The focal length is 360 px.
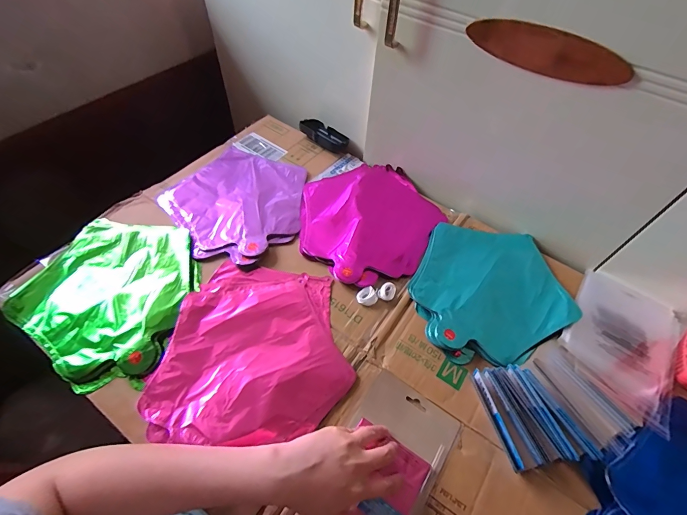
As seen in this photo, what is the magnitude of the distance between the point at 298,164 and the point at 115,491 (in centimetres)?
57.7

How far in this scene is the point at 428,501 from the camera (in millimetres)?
397

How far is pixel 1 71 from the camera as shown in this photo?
68.6 centimetres

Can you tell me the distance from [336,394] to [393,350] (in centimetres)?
10.2

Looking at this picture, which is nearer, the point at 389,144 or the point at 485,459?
the point at 485,459

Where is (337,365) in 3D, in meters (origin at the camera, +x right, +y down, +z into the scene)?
(-0.008, 0.142, 0.468)

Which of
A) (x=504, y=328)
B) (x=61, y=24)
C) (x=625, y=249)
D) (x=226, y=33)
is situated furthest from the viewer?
(x=226, y=33)

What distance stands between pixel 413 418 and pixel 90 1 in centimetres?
95.5

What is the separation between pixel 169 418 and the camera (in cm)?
41.2

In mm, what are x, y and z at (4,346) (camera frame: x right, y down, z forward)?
(-992, 259, 1042)

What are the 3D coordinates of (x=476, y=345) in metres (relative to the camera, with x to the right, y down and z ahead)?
(0.183, 0.122, 0.492)

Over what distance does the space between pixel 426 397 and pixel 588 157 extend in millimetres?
461

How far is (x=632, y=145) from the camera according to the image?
1.763 feet

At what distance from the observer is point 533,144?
0.595 m

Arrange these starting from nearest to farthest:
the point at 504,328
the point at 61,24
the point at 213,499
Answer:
1. the point at 213,499
2. the point at 504,328
3. the point at 61,24

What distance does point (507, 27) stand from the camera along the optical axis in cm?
43.6

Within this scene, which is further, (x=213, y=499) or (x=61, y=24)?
(x=61, y=24)

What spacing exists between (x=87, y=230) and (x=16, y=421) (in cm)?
101.4

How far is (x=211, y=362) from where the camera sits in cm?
45.8

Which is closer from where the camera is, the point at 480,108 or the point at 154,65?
the point at 480,108

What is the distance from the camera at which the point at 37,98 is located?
0.817 metres

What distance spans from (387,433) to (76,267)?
50.9 cm

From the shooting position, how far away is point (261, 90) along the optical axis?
0.920 metres
